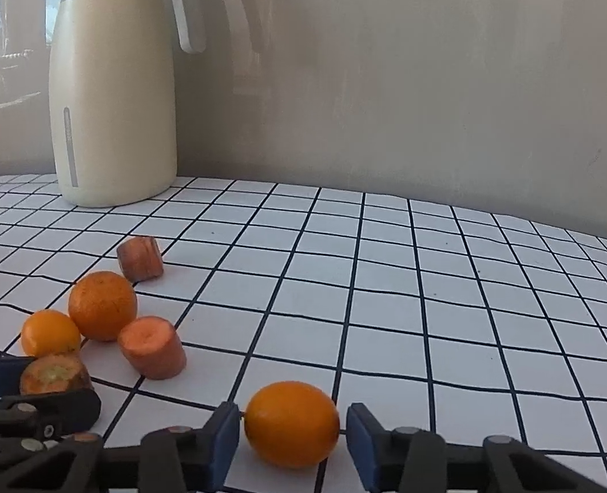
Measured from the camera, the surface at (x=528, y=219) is 0.459 m away.
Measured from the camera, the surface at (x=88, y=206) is 0.394 m away.
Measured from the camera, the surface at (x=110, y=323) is 0.204 m away.
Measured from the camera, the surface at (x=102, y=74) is 0.339 m away.
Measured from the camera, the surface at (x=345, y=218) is 0.388 m away.
